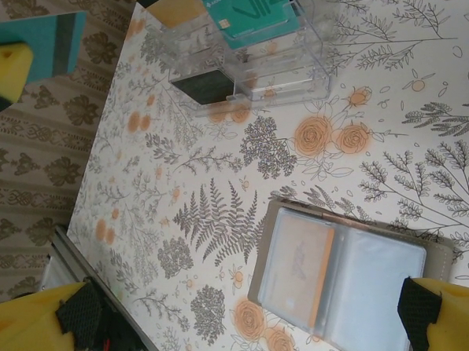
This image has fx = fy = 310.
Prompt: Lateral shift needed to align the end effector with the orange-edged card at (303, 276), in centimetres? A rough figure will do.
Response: right by 5

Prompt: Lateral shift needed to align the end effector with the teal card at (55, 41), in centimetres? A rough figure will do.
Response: left by 13

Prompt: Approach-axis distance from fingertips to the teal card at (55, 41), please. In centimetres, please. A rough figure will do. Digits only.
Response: 16

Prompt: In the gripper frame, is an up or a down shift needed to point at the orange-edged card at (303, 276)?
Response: down

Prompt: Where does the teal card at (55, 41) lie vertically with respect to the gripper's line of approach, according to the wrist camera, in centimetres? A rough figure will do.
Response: up by 7

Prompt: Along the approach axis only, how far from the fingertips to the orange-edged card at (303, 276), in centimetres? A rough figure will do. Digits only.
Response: 14

